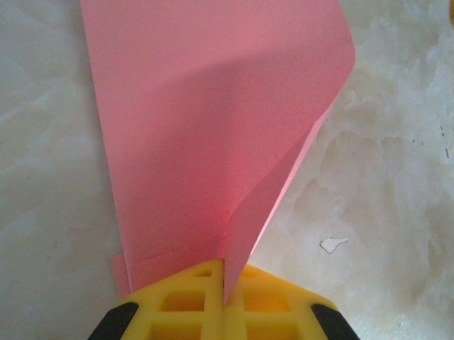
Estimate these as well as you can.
* **finger alignment to the paper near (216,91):** 3 mm left; 52 mm up
* **end effector advance needed to reach the paper:** 45 mm
